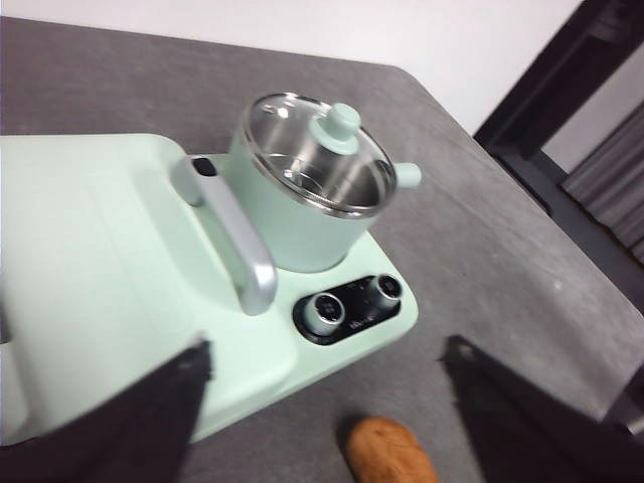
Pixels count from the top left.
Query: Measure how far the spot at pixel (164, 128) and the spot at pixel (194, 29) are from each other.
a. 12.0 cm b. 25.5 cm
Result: b
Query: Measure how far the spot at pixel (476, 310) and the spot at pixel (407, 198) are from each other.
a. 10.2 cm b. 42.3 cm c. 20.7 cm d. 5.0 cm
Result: c
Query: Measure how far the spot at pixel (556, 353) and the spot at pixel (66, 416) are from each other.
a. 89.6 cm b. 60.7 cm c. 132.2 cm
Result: b
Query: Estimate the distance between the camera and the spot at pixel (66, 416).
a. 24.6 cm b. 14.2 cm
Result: a
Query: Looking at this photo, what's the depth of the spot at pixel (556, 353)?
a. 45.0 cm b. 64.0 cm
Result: b
